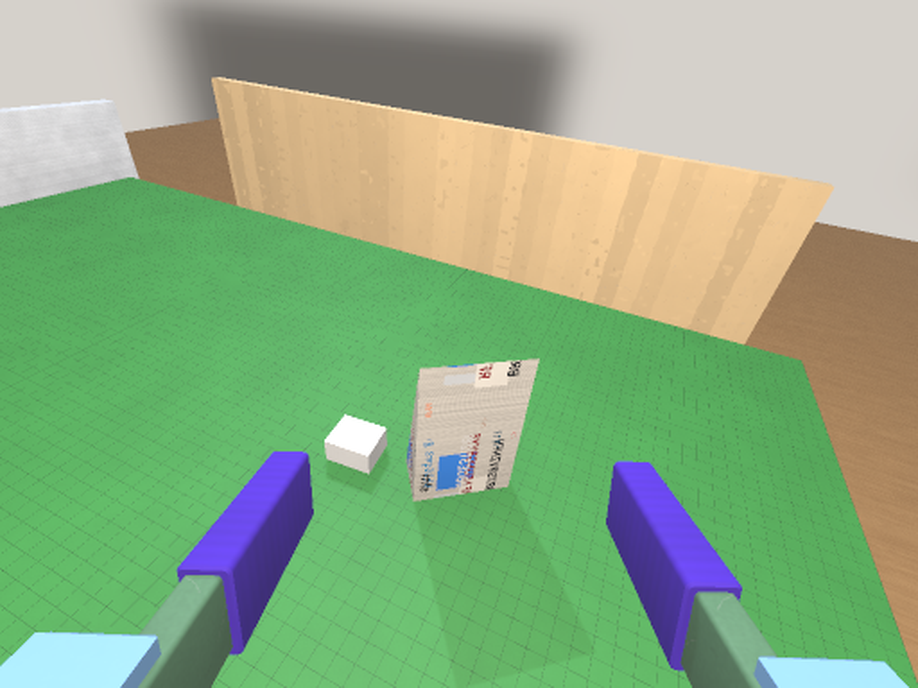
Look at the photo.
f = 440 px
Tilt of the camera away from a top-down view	54 degrees
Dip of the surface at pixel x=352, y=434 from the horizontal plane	0 degrees
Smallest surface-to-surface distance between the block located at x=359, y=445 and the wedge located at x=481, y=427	18 millimeters
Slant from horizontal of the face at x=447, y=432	90 degrees
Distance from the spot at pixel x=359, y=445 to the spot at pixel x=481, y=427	85 millimeters
